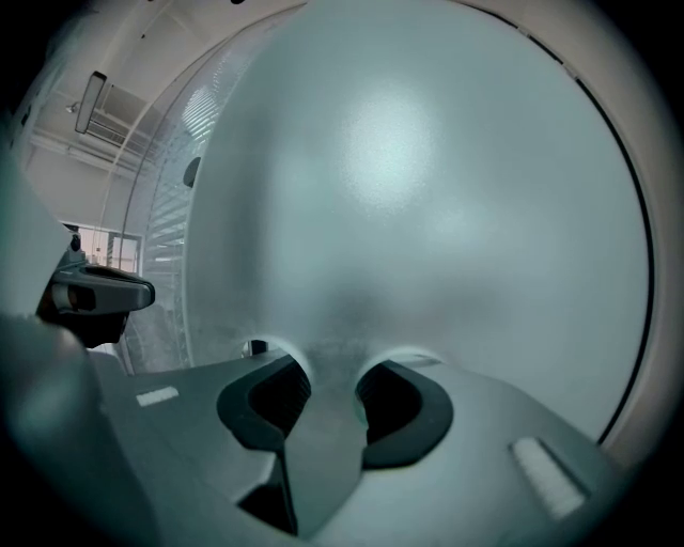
- Could you estimate how far the point at (222, 145) is from the camera?
- 12.4 centimeters, roughly.
- is the point at (208, 186) further away than 20 centimeters from cam
Yes or no?
- no
- Measure how far the point at (208, 186) and the point at (213, 252) are from each other.
- Best guess: 6.1 centimeters.
- From where this photo was taken, how far away is the point at (213, 252)?
- Its depth is about 12.3 centimeters.
- At what distance from the camera does the point at (220, 223) appear?
- 12.4 centimeters or so.
- How far into the scene is the point at (191, 298), counting from the camera?
- I'd say 11.7 centimeters.
- Quick one: depth of the point at (243, 221)?
- I'd say 12.8 centimeters.
- I'd like the distance from the camera to the point at (242, 219).
- Looks like 12.8 centimeters.
